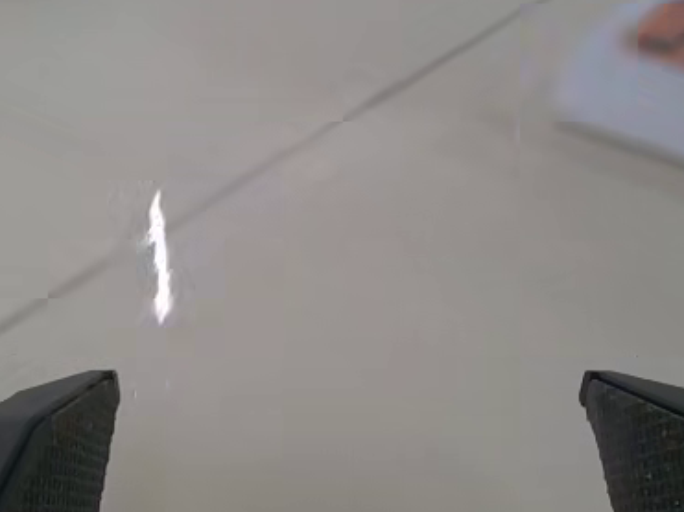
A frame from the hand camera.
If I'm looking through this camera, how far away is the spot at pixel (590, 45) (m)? 0.367
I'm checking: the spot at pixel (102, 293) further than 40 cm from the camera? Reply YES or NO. NO
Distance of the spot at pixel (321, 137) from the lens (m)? 0.299
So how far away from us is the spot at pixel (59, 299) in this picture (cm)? 22.0
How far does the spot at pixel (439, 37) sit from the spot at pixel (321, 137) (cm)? 11.3
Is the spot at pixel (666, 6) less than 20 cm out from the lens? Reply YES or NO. NO
